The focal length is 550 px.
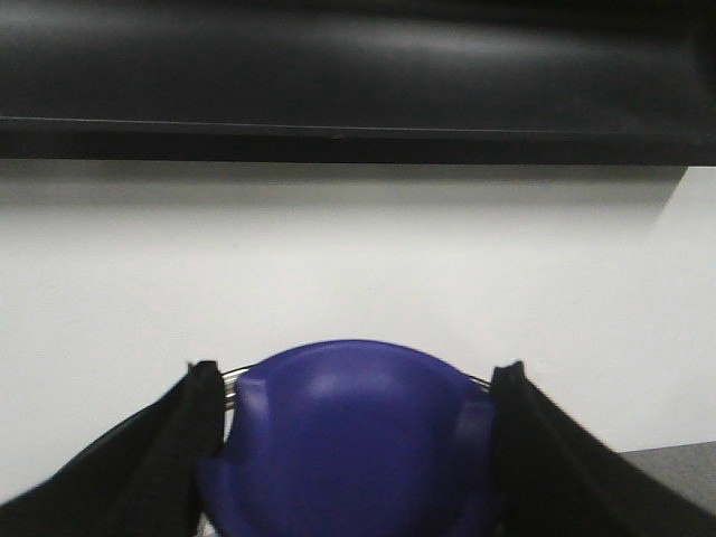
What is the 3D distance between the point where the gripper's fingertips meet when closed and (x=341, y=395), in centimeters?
0.4

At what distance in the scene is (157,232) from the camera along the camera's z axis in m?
0.38

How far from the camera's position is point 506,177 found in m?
0.42

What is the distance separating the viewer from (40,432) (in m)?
0.42

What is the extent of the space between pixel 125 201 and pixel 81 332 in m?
0.10

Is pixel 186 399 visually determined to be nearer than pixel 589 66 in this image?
Yes

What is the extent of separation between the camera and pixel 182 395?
9.3cm

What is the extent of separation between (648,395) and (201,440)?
1.779ft

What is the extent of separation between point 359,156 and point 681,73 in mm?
233

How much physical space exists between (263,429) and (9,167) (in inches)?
12.71

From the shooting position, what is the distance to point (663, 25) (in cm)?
36.4

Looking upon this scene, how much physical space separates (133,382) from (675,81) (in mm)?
440

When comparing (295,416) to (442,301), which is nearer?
(295,416)

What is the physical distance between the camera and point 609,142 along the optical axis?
0.35m

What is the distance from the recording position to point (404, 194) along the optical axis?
410mm

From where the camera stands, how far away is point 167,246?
1.267ft

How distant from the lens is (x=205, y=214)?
1.259 ft

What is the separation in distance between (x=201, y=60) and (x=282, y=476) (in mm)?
260

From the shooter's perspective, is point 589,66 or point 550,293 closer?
point 589,66

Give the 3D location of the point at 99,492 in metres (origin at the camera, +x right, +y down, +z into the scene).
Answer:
(-0.031, 0.030, 0.067)

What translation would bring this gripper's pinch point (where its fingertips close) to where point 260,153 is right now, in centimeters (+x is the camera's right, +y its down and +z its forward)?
(-5.6, -8.6, 19.8)

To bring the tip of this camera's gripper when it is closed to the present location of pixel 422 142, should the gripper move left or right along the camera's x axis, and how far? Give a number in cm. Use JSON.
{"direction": "right", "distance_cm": 3.9}

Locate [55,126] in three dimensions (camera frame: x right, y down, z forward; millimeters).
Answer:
(-154, -61, 283)

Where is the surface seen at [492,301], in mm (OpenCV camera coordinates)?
(112, 46, 459)

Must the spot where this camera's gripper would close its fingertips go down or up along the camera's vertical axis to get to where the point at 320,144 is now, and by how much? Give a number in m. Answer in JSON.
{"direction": "up", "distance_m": 0.092}

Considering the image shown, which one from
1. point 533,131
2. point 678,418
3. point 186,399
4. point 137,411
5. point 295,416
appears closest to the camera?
point 186,399

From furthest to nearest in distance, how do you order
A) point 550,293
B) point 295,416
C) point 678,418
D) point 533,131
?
point 678,418, point 550,293, point 533,131, point 295,416
